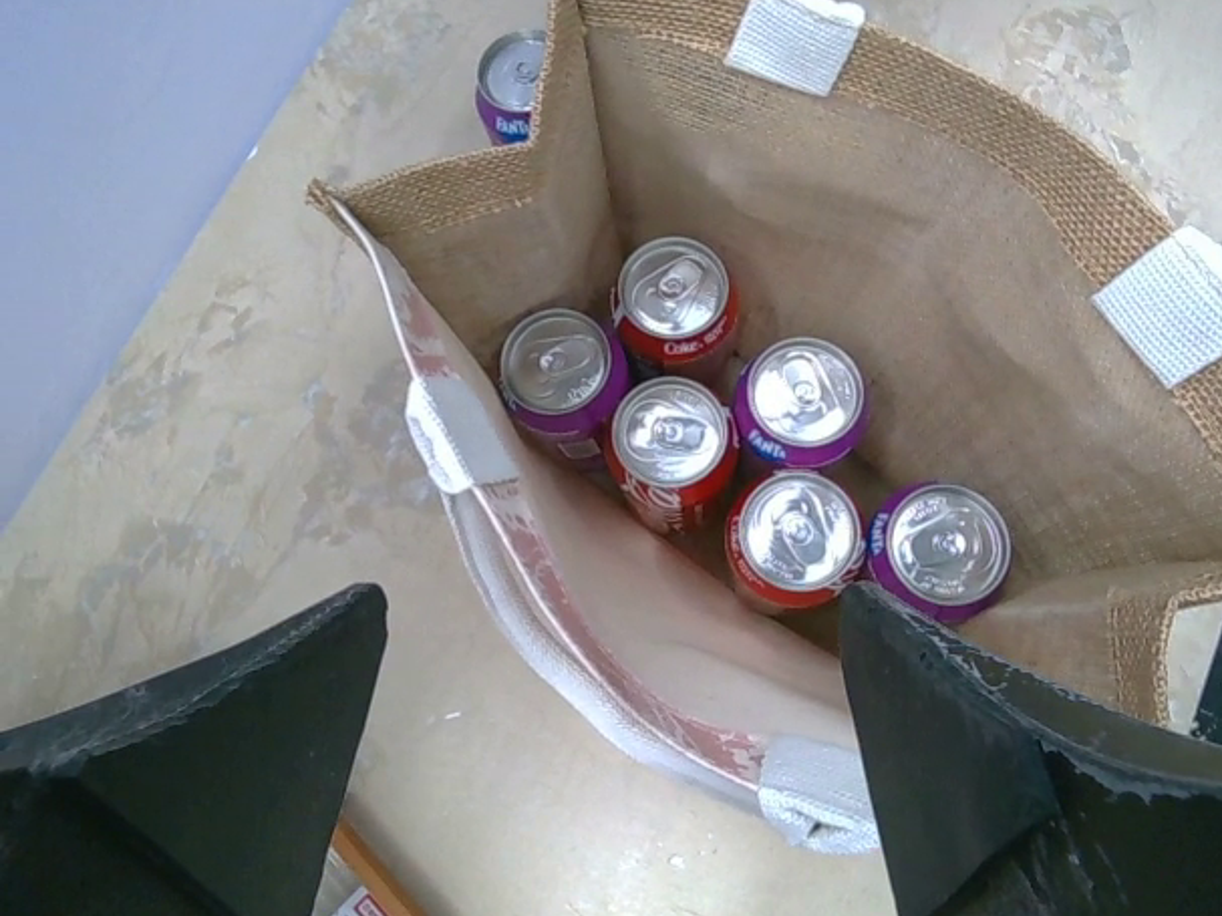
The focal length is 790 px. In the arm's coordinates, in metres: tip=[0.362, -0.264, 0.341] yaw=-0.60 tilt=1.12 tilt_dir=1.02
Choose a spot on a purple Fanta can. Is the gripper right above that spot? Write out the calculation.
Purple Fanta can: at (566, 381)
Where the gripper would land: (669, 647)
Error right in the picture ≈ -0.052 m
Error up in the picture ≈ 0.128 m
Picture right, in the arm's axes = (cos(yaw), sin(yaw)) = (cos(-0.60), sin(-0.60)) = (0.825, -0.565)
Picture up, in the arm's axes = (-sin(yaw), cos(yaw)) = (0.565, 0.825)
Move = error right × picture right + error up × picture up = -0.052 × (0.825, -0.565) + 0.128 × (0.565, 0.825) = (0.029, 0.135) m
Goal = tip + move = (0.362, -0.264) + (0.029, 0.135) = (0.391, -0.129) m
Distance to move = √(0.029² + 0.135²) = 0.138 m
Lined up (within 0.02 m)? 0.138 ≥ 0.02, so no
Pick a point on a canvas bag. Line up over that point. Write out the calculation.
Canvas bag: at (1067, 355)
Where the gripper would land: (669, 647)
Error right in the picture ≈ 0.147 m
Error up in the picture ≈ 0.100 m
Picture right, in the arm's axes = (cos(yaw), sin(yaw)) = (cos(-0.60), sin(-0.60)) = (0.825, -0.565)
Picture up, in the arm's axes = (-sin(yaw), cos(yaw)) = (0.565, 0.825)
Move = error right × picture right + error up × picture up = 0.147 × (0.825, -0.565) + 0.100 × (0.565, 0.825) = (0.178, -0.001) m
Goal = tip + move = (0.362, -0.264) + (0.178, -0.001) = (0.540, -0.265) m
Distance to move = √(0.178² + (-0.001)²) = 0.178 m
Lined up before the move (within 0.02 m)? 0.178 ≥ 0.02, so no
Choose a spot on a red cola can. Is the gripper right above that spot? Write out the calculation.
Red cola can: at (794, 530)
Where the gripper would land: (669, 647)
Error right in the picture ≈ 0.053 m
Error up in the picture ≈ 0.053 m
Picture right, in the arm's axes = (cos(yaw), sin(yaw)) = (cos(-0.60), sin(-0.60)) = (0.825, -0.565)
Picture up, in the arm's axes = (-sin(yaw), cos(yaw)) = (0.565, 0.825)
Move = error right × picture right + error up × picture up = 0.053 × (0.825, -0.565) + 0.053 × (0.565, 0.825) = (0.074, 0.014) m
Goal = tip + move = (0.362, -0.264) + (0.074, 0.014) = (0.436, -0.250) m
Distance to move = √(0.074² + 0.014²) = 0.075 m
Lined up (within 0.02 m)? 0.075 ≥ 0.02, so no
